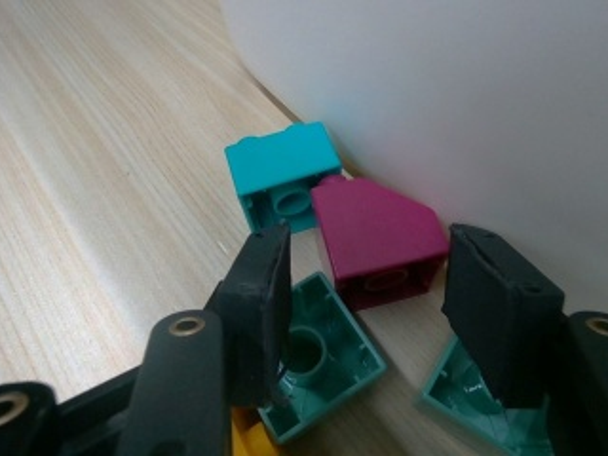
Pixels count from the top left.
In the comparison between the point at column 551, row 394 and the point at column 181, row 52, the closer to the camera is the point at column 551, row 394.
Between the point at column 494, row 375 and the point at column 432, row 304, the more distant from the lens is the point at column 432, row 304.
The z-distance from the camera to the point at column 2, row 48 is 0.208 metres.
